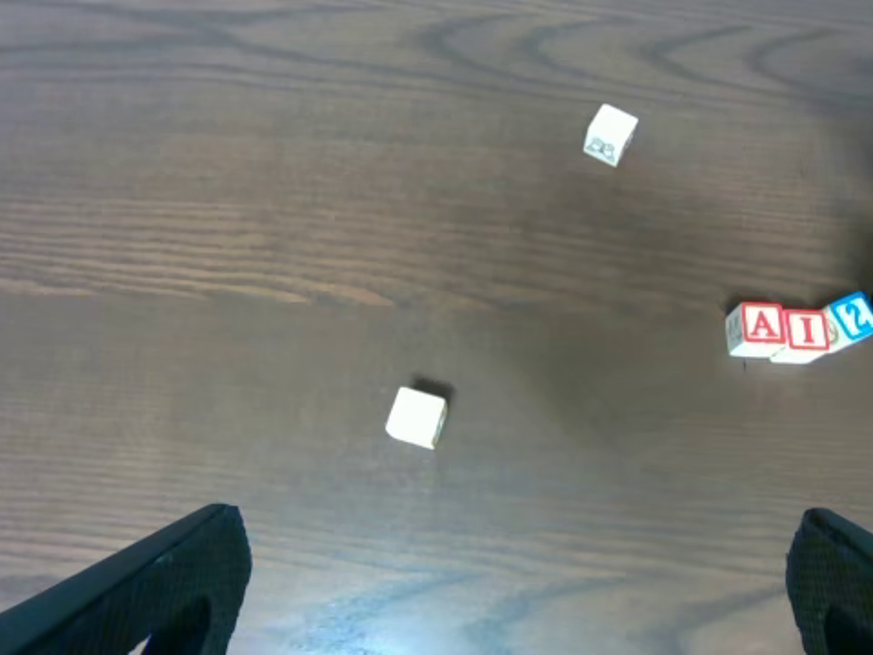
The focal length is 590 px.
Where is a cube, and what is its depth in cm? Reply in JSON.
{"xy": [612, 126], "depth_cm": 45.7}
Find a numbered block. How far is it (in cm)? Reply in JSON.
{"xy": [806, 326], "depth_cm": 40.6}
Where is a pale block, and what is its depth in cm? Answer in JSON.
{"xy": [413, 426], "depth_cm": 37.8}
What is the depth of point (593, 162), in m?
0.482
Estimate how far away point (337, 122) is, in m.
0.488
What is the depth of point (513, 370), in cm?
42.2
